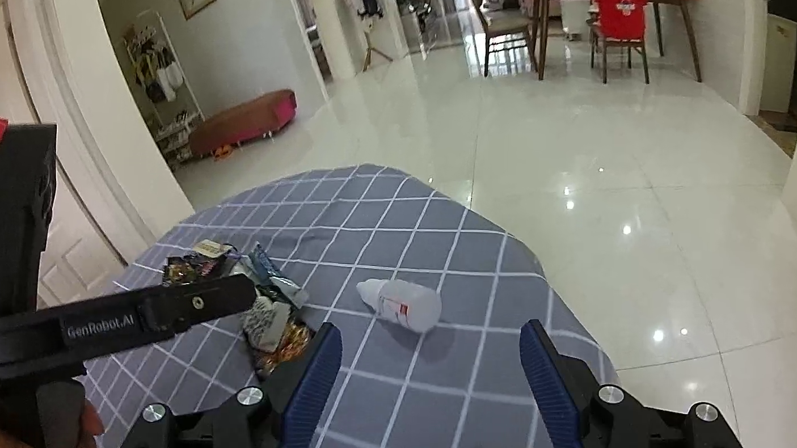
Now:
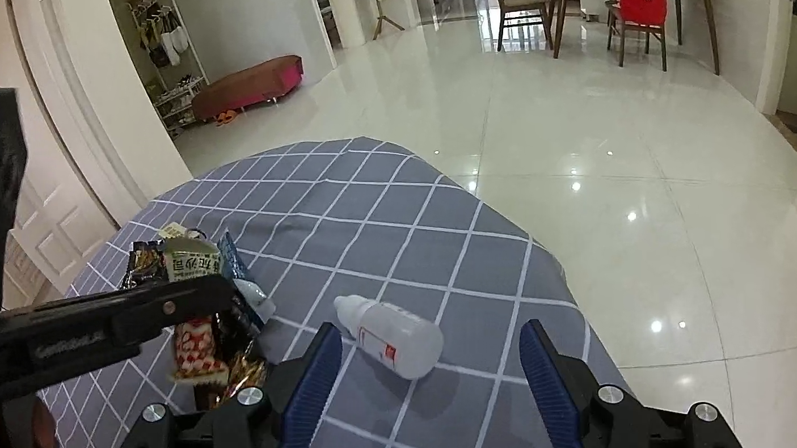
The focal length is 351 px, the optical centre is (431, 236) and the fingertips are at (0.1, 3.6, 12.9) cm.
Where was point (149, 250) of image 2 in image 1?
[183, 264]
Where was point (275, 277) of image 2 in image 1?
[305, 275]
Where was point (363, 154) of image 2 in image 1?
[369, 177]
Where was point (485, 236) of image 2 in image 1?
[472, 233]
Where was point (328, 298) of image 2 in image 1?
[351, 286]
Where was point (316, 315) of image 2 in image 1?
[341, 299]
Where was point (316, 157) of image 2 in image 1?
[329, 182]
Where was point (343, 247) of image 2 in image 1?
[359, 249]
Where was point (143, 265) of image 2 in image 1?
[178, 276]
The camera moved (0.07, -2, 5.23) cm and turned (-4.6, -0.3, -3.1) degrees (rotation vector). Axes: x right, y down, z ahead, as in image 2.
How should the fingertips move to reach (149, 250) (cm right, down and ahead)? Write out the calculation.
In image 1: (183, 264)
Lens distortion: too large to triangulate
Depth ≈ 22.2 cm
Right of the camera ≈ -23.5 cm
Down from the camera ≈ 1.2 cm
From the fingertips = (right, down, depth) − fingertips = (-23.5, 1.2, 22.2) − (0.1, 3.6, 12.9) = (-23.6, -2.4, 9.3) cm
If I closed now, would that point be between the fingertips? no
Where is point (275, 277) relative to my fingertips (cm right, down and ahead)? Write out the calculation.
In image 1: (305, 275)
Lens distortion: small
Corrected for the turn = (305, 275) rotated by (4.6, 0.3, 3.1) degrees = (307, 240)
Parallax in y = 240 − 277 = -37 px
Pixels from centre = 240 − 236 = 4 px
Depth = (focal length × move down − pixels from centre × move ahead) ÷ parallax = (351 × (-2) − 4 × 5.23) ÷ (-37) = (-702 − 20.92) ÷ (-37) = -722.92 ÷ (-37) = 19.5 cm
Right of the camera ≈ -9.4 cm
Down from the camera ≈ 2.4 cm
From the fingertips = (right, down, depth) − fingertips = (-9.4, 2.4, 19.5) − (0.1, 3.6, 12.9) = (-9.5, -1.2, 6.6) cm
If I closed now, would that point be between the fingertips? no
